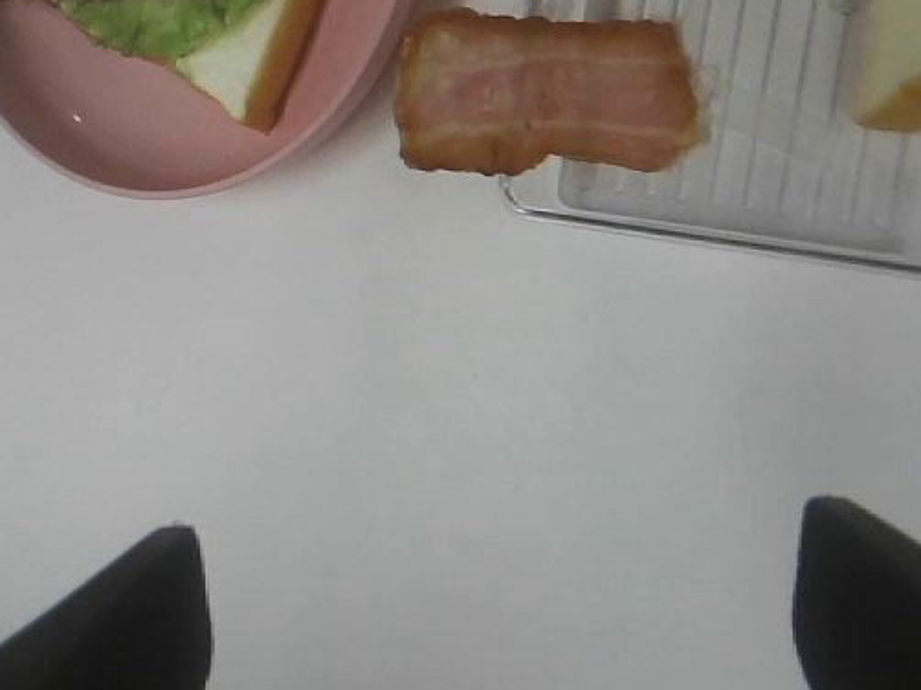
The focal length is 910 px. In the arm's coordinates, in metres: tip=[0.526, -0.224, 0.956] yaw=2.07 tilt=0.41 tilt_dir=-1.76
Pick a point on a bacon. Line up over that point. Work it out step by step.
Bacon: at (498, 96)
Where the gripper would land: (660, 368)
Gap right in the image ≈ -0.042 m
Gap up in the image ≈ 0.084 m
Image right, in the arm's axes = (cos(yaw), sin(yaw)) = (cos(2.07), sin(2.07)) = (-0.479, 0.878)
Image up, in the arm's axes = (-sin(yaw), cos(yaw)) = (-0.878, -0.479)
Move = gap right × image right + gap up × image up = -0.042 × (-0.479, 0.878) + 0.084 × (-0.878, -0.479) = (-0.054, -0.077) m
Target = tip + move = (0.526, -0.224) + (-0.054, -0.077) = (0.472, -0.301) m
Distance to move = √((-0.054)² + (-0.077)²) = 0.094 m
Lined up before the move (within 0.02 m)? 0.094 ≥ 0.02, so no
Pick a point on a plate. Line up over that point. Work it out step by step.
Plate: at (107, 116)
Where the gripper would land: (660, 368)
Gap right in the image ≈ -0.225 m
Gap up in the image ≈ 0.092 m
Image right, in the arm's axes = (cos(yaw), sin(yaw)) = (cos(2.07), sin(2.07)) = (-0.479, 0.878)
Image up, in the arm's axes = (-sin(yaw), cos(yaw)) = (-0.878, -0.479)
Move = gap right × image right + gap up × image up = -0.225 × (-0.479, 0.878) + 0.092 × (-0.878, -0.479) = (0.027, -0.242) m
Target = tip + move = (0.526, -0.224) + (0.027, -0.242) = (0.553, -0.466) m
Distance to move = √(0.027² + (-0.242)²) = 0.244 m
Lined up before the move (within 0.02 m)? 0.244 ≥ 0.02, so no
